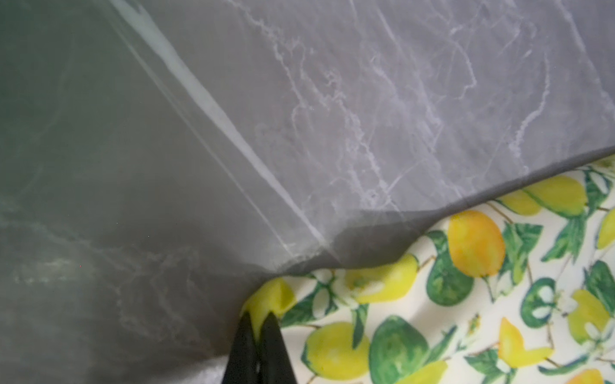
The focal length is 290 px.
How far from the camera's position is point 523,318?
14.1cm

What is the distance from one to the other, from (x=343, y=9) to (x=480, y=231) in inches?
3.68

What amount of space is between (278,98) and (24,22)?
7.1 centimetres

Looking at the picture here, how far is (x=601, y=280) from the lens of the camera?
160mm

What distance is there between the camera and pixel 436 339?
12.0 centimetres

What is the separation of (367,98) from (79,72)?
0.090m

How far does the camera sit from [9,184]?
65 mm

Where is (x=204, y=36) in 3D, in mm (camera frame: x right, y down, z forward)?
(-31, -43, 79)

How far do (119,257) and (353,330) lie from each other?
3.16 inches

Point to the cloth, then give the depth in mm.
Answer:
[528,314], 142 mm

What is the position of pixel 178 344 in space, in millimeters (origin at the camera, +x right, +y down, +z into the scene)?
(-42, 45, 91)

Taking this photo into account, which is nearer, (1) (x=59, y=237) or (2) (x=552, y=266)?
(1) (x=59, y=237)

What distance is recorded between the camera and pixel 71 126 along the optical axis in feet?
0.226

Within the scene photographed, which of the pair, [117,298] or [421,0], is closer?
[117,298]

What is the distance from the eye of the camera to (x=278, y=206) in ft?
0.319

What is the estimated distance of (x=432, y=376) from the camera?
0.125 m

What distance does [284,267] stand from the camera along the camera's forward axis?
0.102 metres

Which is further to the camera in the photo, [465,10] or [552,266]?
[552,266]
